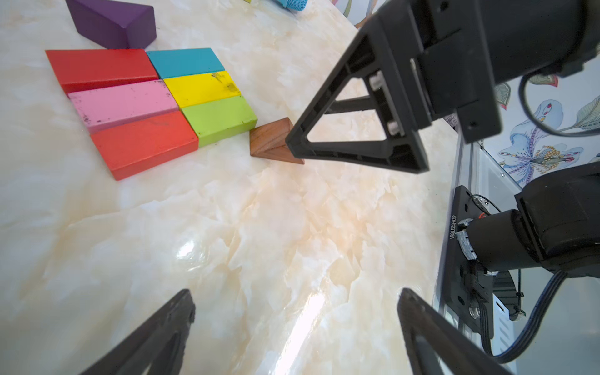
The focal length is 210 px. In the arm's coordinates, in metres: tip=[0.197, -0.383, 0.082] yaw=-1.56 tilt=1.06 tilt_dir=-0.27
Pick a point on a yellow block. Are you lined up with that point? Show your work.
Yellow block: at (197, 89)
Spot straight below the gripper: (253, 305)
Error right in the image ≈ -0.073 m
Error up in the image ≈ 0.157 m
Image right, in the arm's axes = (cos(yaw), sin(yaw)) = (cos(-1.56), sin(-1.56)) = (0.011, -1.000)
Image up, in the arm's axes = (-sin(yaw), cos(yaw)) = (1.000, 0.011)
Move = error right × image right + error up × image up = -0.073 × (0.011, -1.000) + 0.157 × (1.000, 0.011) = (0.156, 0.075) m
Goal = tip + move = (0.197, -0.383) + (0.156, 0.075) = (0.353, -0.308) m
Distance to move = √(0.156² + 0.075²) = 0.173 m
Lined up (within 0.02 m)? 0.173 ≥ 0.02, so no
